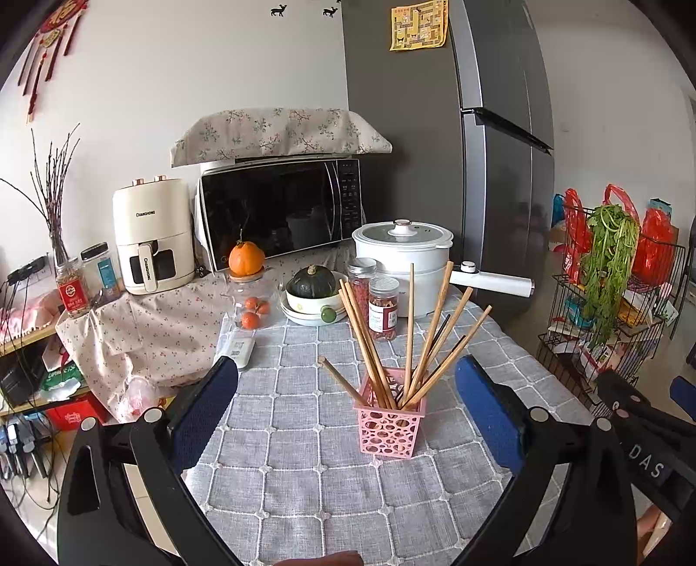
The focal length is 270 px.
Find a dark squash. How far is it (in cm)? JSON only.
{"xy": [315, 281], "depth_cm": 58.9}
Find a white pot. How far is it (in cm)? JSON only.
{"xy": [397, 244], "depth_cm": 52.1}
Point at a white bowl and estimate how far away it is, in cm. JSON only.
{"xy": [300, 305], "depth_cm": 56.6}
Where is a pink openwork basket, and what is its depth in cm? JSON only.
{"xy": [387, 433], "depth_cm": 27.5}
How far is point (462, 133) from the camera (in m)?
0.60
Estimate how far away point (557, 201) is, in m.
1.90
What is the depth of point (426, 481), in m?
0.25
